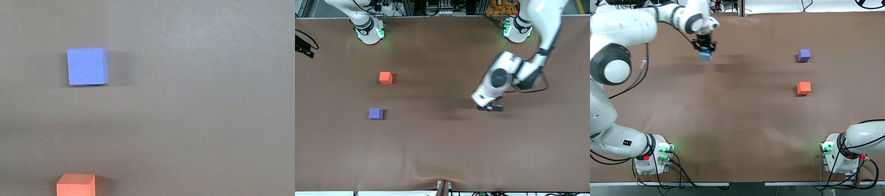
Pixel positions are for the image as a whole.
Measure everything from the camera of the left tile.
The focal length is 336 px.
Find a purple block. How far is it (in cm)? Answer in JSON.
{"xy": [86, 67], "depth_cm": 56.6}
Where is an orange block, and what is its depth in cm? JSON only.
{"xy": [76, 194], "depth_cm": 61.4}
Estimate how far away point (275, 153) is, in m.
0.651
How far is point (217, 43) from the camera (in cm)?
60.8
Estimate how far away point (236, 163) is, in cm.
65.8
